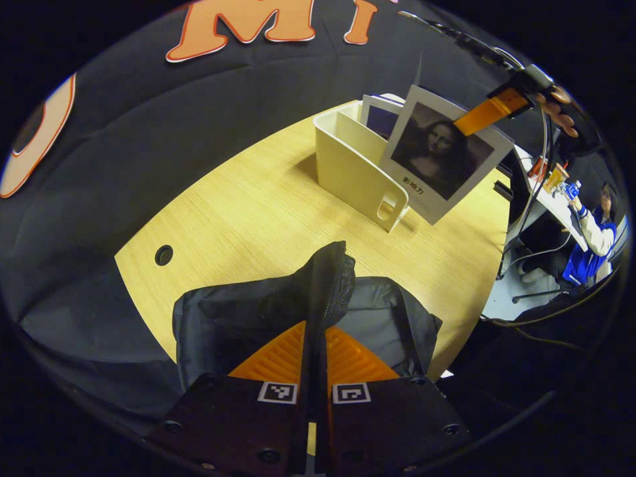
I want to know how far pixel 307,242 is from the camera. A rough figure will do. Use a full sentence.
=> The z-distance from the camera to pixel 307,242 is 42cm.
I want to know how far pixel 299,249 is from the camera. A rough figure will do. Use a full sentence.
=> The z-distance from the camera to pixel 299,249 is 41cm.
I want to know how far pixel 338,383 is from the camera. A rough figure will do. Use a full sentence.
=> The z-distance from the camera to pixel 338,383 is 7cm.
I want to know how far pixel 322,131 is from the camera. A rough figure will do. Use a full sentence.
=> The z-distance from the camera to pixel 322,131 is 33cm.
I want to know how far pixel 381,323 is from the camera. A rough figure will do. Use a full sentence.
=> The z-distance from the camera to pixel 381,323 is 33cm.
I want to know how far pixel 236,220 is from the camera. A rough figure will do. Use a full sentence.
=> The z-distance from the camera to pixel 236,220 is 43cm.
